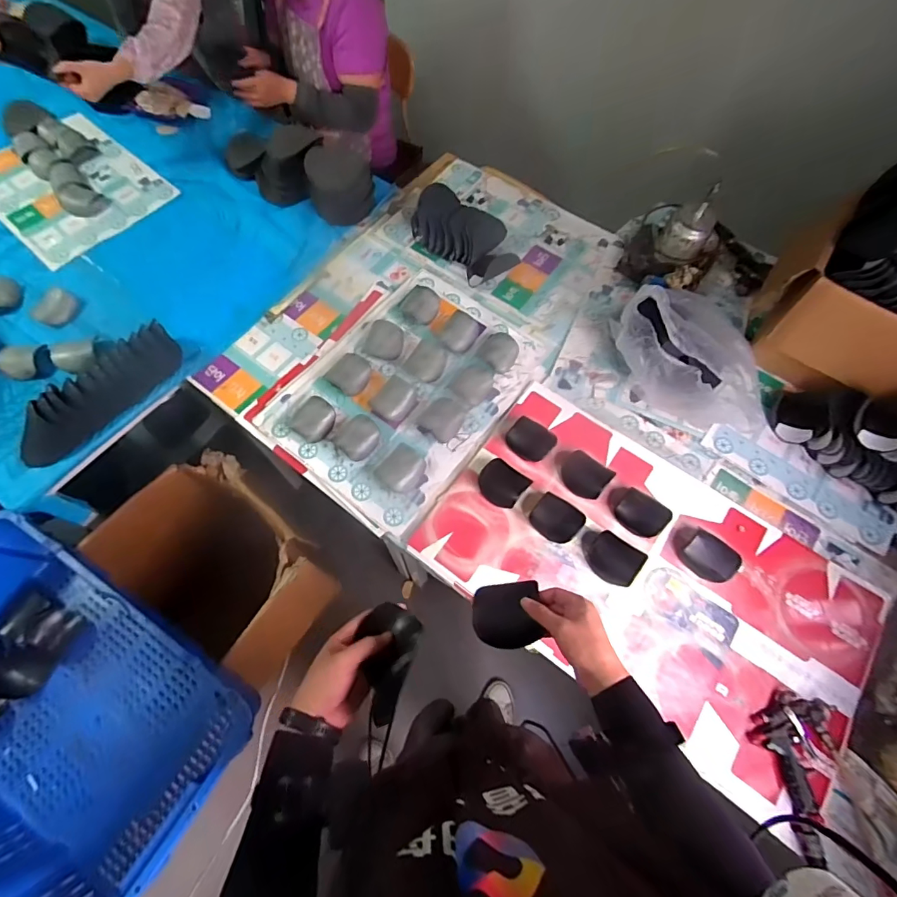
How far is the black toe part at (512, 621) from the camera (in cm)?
62.7
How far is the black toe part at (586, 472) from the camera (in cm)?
93.0
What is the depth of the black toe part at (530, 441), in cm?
96.6
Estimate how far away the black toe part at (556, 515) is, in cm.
89.1
